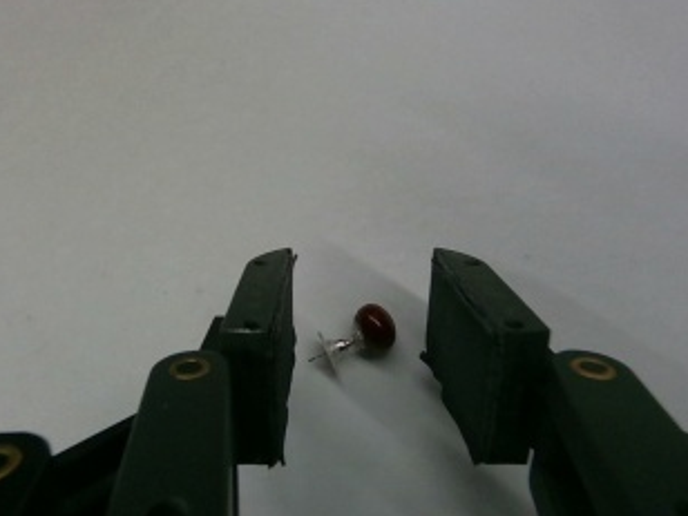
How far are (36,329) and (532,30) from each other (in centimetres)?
17.9

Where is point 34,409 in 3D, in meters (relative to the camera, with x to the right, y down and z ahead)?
(-0.078, 0.038, 0.118)

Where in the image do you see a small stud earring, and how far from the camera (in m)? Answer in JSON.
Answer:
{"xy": [374, 327], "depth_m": 0.113}

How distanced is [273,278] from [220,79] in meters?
0.109

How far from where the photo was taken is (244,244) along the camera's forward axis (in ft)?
0.443

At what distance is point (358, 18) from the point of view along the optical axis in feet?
0.572

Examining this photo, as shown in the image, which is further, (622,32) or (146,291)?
(622,32)

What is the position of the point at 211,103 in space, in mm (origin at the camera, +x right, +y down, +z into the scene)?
(-45, -52, 161)

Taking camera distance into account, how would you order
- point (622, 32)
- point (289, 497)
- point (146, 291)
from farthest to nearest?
point (622, 32)
point (146, 291)
point (289, 497)

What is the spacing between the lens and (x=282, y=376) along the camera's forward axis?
0.257 feet

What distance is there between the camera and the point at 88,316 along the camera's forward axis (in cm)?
12.9

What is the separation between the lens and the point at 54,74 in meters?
0.176

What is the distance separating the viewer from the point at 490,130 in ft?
0.480

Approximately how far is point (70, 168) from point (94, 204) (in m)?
0.019

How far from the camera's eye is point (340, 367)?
0.117 meters

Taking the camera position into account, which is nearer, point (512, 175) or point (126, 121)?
point (512, 175)

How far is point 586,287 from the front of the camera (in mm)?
122

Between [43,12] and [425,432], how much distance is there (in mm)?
218
